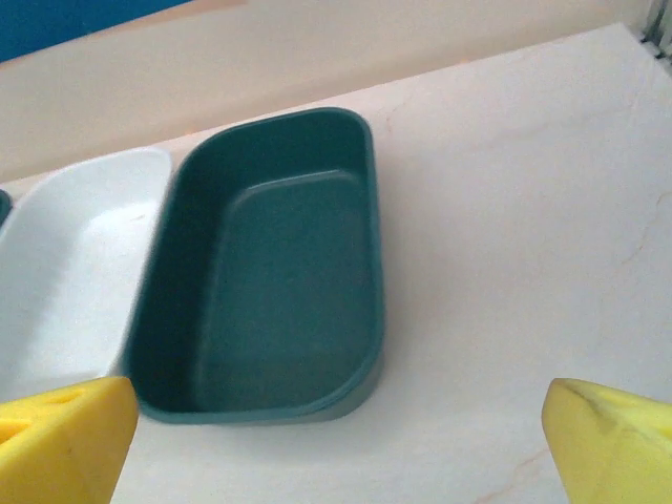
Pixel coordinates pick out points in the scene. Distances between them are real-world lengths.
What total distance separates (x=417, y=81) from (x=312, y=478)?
38.3 cm

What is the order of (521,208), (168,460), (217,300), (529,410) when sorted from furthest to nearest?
(217,300) > (521,208) > (168,460) > (529,410)

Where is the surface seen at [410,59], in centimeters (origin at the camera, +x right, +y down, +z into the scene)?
(8.2, -20.7, 44.2)

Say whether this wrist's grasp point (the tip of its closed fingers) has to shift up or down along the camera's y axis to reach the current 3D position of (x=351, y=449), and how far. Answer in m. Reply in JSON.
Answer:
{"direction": "down", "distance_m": 0.086}

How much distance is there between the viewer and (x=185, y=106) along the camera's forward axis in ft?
1.554

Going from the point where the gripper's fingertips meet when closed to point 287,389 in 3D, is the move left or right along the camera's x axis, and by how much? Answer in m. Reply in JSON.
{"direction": "left", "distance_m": 0.033}

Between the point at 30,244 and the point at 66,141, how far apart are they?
0.186 m

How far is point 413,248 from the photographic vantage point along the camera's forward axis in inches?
12.53

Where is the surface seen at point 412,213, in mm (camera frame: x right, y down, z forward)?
(64, -31, 337)

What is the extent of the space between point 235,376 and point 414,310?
13.4 centimetres

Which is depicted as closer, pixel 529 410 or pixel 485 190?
pixel 529 410

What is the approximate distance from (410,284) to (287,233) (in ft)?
0.383

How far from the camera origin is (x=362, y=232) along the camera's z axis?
33.3 centimetres

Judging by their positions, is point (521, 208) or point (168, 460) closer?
point (168, 460)

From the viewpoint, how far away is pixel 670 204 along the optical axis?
0.931 ft

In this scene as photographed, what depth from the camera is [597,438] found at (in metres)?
0.076

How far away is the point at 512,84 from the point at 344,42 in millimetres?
173

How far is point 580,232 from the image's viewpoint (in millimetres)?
290

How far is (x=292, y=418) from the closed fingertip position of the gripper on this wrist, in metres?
0.127

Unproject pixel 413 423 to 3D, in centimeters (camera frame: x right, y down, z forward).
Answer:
(4.8, 10.3, 24.7)

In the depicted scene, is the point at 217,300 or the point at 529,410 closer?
the point at 529,410

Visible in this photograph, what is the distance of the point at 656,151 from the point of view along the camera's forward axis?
0.311 meters

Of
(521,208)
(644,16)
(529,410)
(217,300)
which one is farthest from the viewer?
(644,16)

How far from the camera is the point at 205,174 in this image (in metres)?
0.359

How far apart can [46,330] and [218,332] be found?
0.173 m

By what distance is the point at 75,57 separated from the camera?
421 mm

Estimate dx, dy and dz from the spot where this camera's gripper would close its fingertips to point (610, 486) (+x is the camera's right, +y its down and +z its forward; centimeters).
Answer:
(4.8, 0.8, -2.1)
